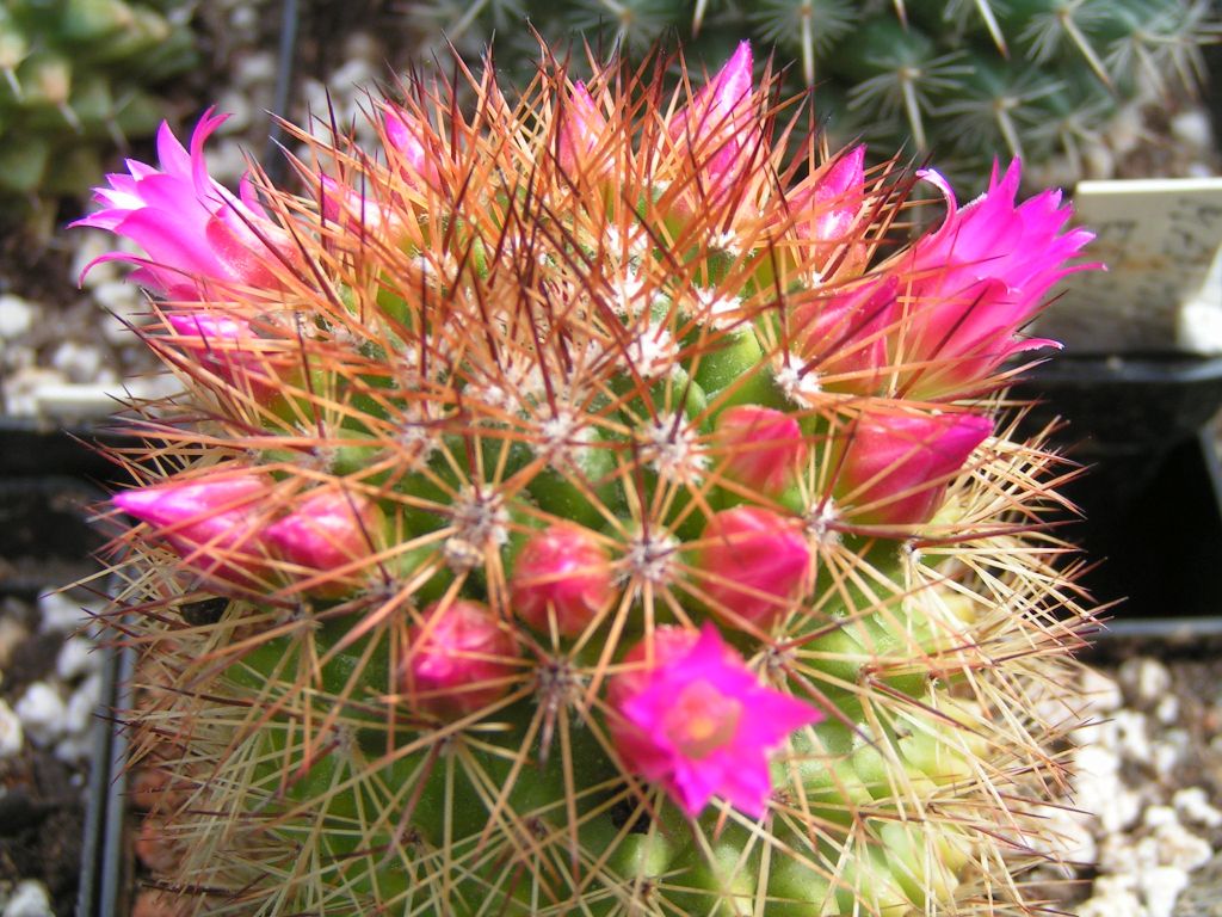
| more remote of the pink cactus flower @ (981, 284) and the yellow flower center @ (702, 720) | The pink cactus flower |
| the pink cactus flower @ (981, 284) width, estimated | 0.5 in |
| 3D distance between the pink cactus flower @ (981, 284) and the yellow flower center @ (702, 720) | 1.6 in |
